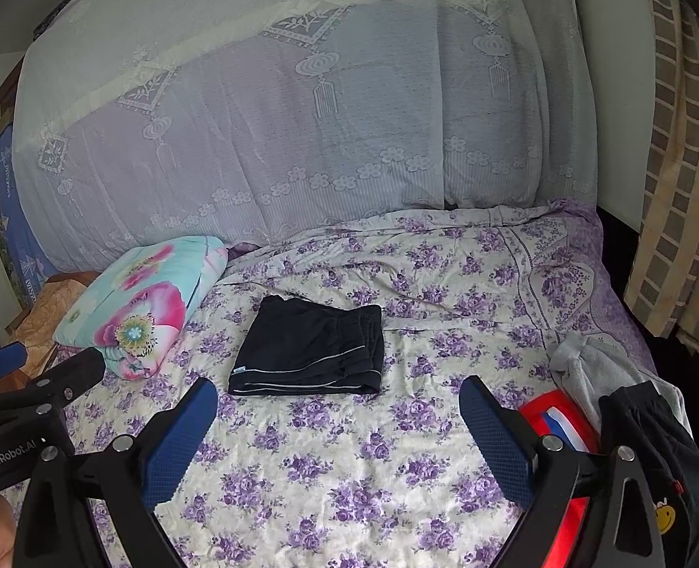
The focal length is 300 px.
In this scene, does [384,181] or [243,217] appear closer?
[384,181]

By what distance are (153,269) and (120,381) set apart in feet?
0.953

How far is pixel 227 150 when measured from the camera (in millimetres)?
661

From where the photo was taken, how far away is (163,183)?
696 millimetres

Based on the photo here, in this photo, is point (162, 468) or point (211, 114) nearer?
point (162, 468)

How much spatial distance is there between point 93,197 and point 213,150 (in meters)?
0.478

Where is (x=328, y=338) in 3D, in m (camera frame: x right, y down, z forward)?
(-0.036, 0.093, 0.519)

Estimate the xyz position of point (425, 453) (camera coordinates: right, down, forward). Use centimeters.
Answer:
(10.6, 23.2, 36.3)

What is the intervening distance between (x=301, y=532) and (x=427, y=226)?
624 millimetres

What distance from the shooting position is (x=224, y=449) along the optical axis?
0.388 m

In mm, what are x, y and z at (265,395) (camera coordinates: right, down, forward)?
(-143, 190, 482)

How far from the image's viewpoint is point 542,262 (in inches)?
21.46

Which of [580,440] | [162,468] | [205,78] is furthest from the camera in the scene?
[205,78]

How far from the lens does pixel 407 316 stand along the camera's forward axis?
2.000 ft

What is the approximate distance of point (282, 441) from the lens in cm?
40.0

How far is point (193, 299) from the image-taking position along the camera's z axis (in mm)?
650

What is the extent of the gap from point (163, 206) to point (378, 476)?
2.759ft

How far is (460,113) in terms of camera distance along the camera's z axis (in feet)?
1.774

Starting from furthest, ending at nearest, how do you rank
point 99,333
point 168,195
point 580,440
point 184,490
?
point 168,195 > point 99,333 > point 184,490 > point 580,440

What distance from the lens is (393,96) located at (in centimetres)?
54.3

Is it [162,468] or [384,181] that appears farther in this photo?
[384,181]

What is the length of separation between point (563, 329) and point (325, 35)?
80.0 cm

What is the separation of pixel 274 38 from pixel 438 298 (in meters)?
0.691
